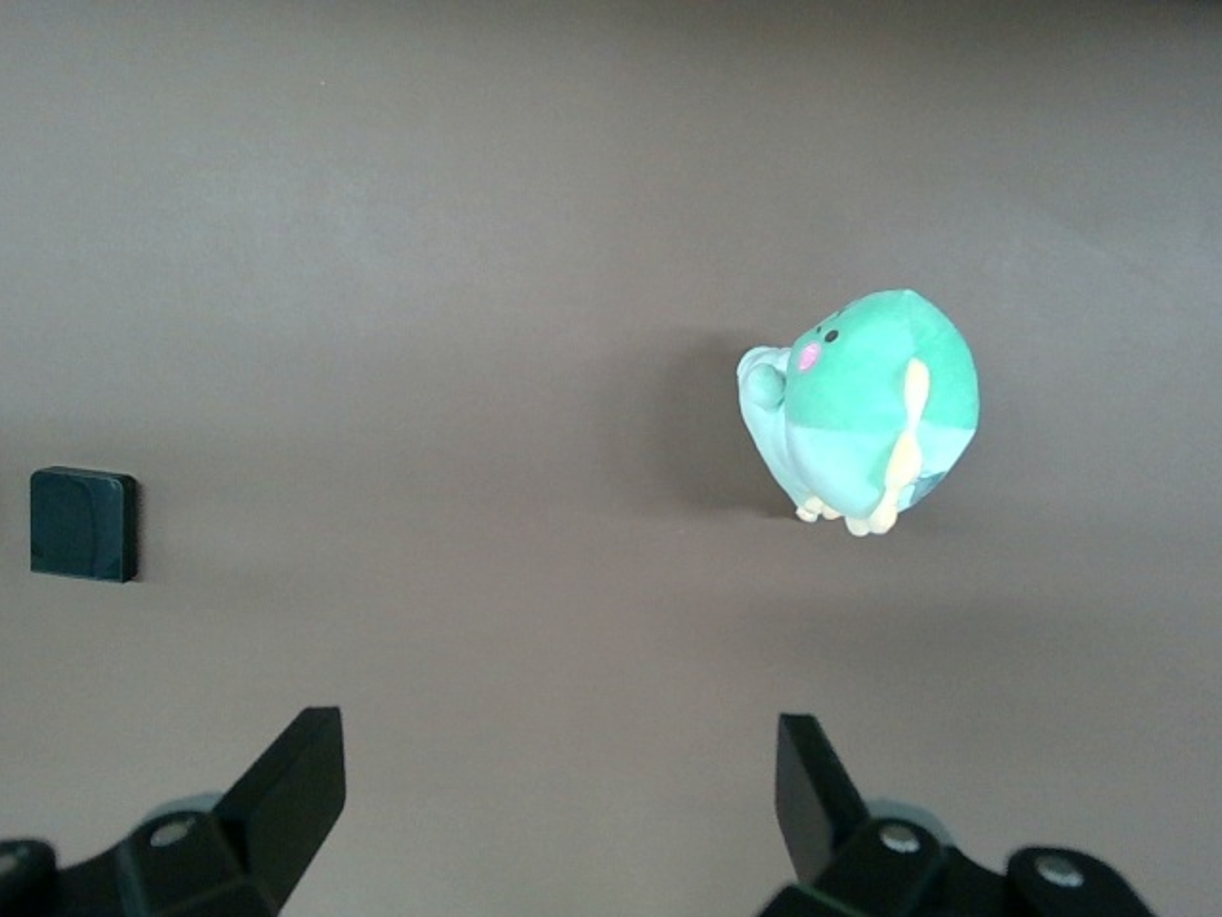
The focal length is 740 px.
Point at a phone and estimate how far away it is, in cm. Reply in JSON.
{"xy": [83, 522], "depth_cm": 56.2}
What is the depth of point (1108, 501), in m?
0.562
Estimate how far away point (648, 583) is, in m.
0.577
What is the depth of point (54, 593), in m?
0.587
